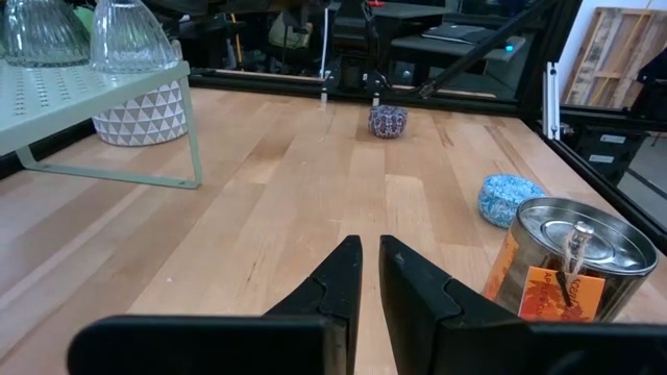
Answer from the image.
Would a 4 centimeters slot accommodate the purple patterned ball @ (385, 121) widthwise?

Nope.

